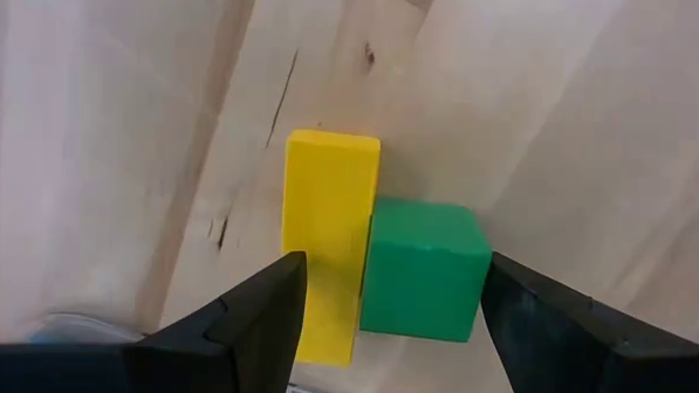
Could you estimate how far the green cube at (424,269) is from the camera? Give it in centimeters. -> Roughly 9.5 centimeters.
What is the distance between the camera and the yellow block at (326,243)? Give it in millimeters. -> Its depth is about 109 millimeters.
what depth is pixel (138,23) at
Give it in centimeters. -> Approximately 11.1 centimeters.
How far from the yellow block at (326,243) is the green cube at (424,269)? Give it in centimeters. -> roughly 3.0 centimeters
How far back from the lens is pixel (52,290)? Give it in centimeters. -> It's 14.6 centimeters away.
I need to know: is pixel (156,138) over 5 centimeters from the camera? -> yes
